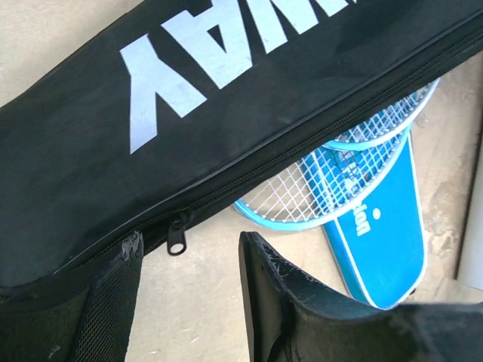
Is the black cover near (x=58, y=176) positioned less than 100 mm from the arm's fingertips? -> Yes.
Forward gap along the gripper's axis between gripper tips and the blue cover near (x=376, y=237)? -> About 87 mm.
Please say if the blue cover near (x=376, y=237) is on the left or right of the tool. -> Right.
